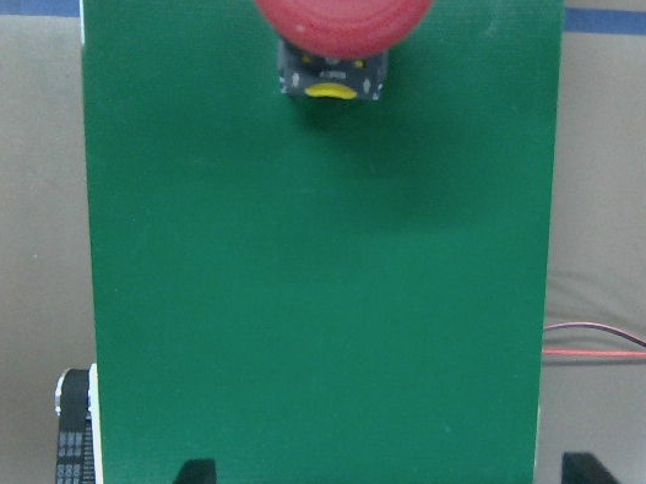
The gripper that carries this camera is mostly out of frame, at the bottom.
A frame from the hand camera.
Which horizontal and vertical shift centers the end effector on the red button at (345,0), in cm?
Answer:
left by 1.1 centimeters and up by 11.7 centimeters
